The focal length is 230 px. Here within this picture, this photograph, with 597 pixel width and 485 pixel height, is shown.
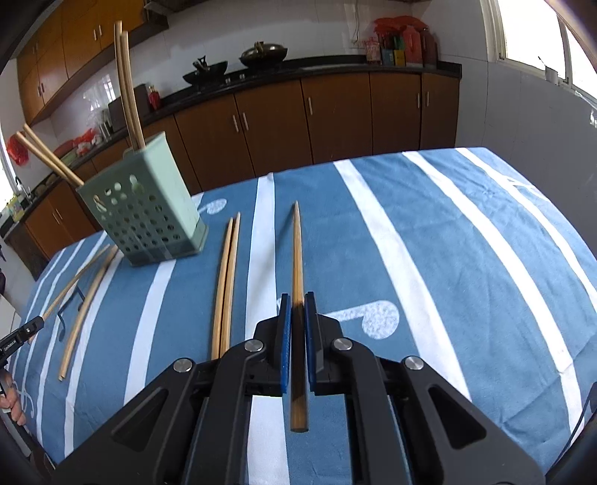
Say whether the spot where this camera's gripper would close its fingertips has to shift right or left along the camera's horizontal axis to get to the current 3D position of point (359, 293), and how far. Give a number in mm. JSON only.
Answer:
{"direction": "right", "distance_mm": 51}

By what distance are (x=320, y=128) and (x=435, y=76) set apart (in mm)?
914

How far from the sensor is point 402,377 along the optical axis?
62 millimetres

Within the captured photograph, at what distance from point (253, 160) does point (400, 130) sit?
98.6 cm

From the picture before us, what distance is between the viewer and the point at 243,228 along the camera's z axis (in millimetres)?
284

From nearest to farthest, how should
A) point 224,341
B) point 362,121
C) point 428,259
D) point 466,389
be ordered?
point 466,389
point 224,341
point 428,259
point 362,121

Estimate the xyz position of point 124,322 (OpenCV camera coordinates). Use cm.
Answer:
(-20.3, 9.4, 20.1)

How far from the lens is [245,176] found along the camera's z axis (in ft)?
4.651

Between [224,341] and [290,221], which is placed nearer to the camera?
[224,341]

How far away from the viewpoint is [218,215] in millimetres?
318

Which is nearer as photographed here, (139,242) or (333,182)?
(139,242)

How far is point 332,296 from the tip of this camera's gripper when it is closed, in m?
0.070

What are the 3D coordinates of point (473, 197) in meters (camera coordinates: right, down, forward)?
(0.243, -0.063, 0.248)

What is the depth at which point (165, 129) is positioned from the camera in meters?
1.091

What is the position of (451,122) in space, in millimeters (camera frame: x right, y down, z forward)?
(1134, -885, 1255)

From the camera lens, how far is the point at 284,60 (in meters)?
1.345

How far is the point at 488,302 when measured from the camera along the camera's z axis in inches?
5.82

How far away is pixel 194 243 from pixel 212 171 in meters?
1.254

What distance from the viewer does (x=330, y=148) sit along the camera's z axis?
4.472 ft

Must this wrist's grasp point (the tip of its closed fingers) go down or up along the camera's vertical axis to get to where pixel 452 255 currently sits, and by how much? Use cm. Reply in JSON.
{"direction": "up", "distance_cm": 2.4}

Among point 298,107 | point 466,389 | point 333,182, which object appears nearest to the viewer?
point 466,389

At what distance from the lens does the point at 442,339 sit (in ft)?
0.461

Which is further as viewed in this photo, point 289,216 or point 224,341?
point 289,216

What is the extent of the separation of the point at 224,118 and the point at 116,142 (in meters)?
0.766

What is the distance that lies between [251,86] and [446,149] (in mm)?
1097

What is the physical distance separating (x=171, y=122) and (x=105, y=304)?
1254 mm

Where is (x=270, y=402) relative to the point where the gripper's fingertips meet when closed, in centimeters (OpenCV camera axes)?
(-2.1, 7.7, 0.5)
